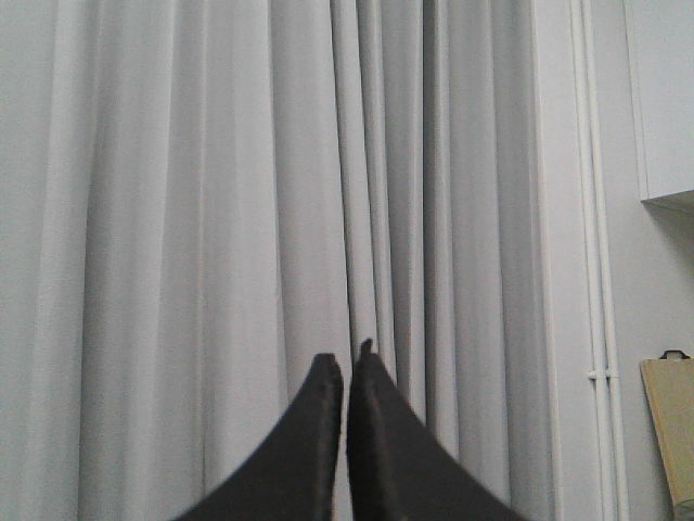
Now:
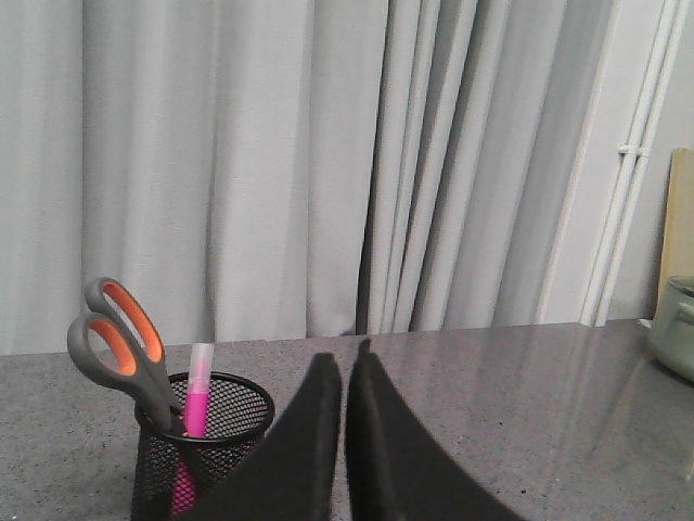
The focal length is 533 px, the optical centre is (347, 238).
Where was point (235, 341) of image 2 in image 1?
out of view
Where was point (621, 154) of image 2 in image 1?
[592, 380]
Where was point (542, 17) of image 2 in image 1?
[483, 282]
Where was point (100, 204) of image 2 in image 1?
out of view
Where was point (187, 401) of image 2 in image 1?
out of view
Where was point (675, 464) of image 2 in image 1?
out of view
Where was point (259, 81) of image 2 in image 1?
[242, 403]
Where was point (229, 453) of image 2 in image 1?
out of view
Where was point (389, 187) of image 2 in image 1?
hidden
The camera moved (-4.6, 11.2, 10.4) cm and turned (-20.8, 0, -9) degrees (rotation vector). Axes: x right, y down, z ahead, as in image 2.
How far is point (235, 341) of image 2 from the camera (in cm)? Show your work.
In image 1: out of view, so can't triangulate
Depth by eye ≈ 69.8 cm
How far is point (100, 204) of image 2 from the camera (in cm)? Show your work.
In image 1: out of view, so can't triangulate
Depth by eye ≈ 59.7 cm
